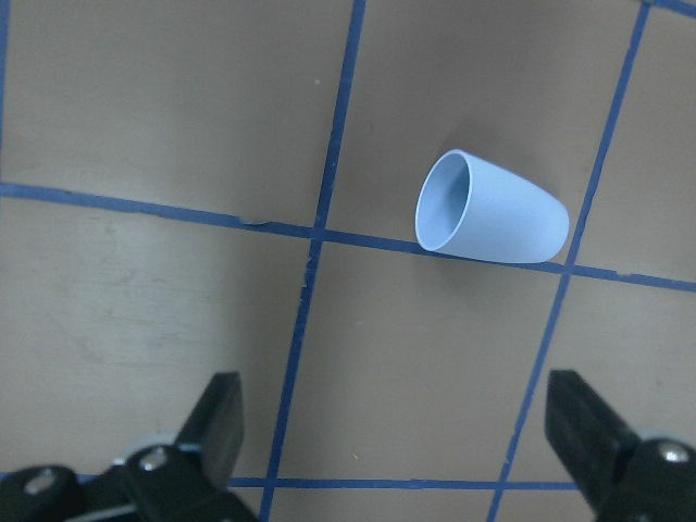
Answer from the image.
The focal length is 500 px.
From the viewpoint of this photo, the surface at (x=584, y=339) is 0.49 m away.
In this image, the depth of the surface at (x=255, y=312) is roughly 0.42 m.
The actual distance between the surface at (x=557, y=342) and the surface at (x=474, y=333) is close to 0.09 m.
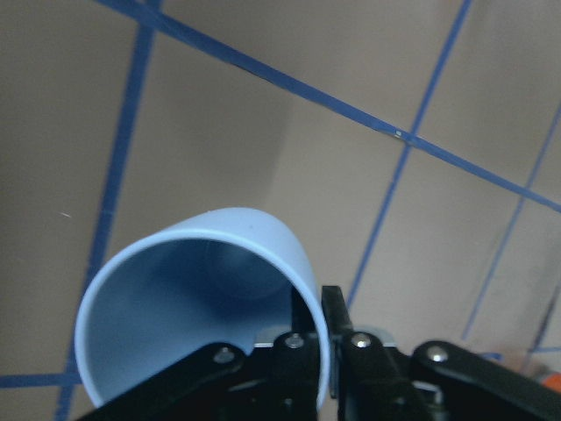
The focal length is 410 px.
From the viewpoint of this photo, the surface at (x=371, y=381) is 0.09 m away.
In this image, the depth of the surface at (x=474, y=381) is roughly 0.10 m.
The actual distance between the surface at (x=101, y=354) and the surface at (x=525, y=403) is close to 0.13 m.
